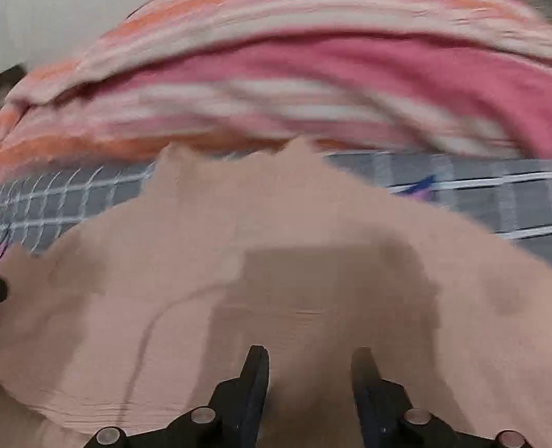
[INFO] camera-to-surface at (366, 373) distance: 95 mm
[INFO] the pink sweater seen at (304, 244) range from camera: 187 mm
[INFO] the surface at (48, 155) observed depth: 365 mm
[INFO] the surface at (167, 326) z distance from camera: 170 mm
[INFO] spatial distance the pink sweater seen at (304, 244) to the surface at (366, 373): 100 mm
